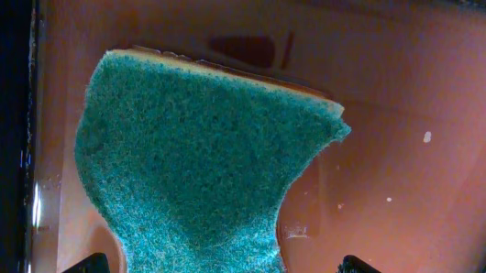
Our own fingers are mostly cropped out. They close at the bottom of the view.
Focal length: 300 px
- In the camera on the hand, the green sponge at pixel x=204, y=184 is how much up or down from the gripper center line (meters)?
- 0.026 m up
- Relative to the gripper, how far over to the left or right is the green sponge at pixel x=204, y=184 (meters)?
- 0.005 m to the left
